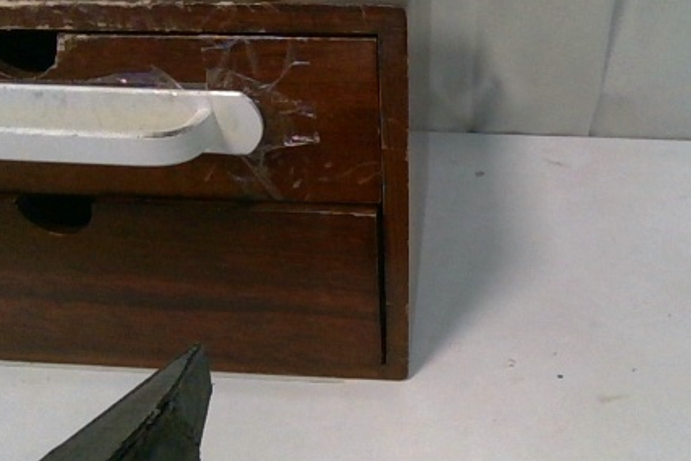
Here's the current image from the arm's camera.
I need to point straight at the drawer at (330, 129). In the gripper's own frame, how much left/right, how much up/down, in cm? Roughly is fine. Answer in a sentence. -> The gripper should go 4 centimeters to the left and 4 centimeters down.
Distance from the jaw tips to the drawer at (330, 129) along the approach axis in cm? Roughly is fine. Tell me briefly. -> About 19 centimeters, forward only.
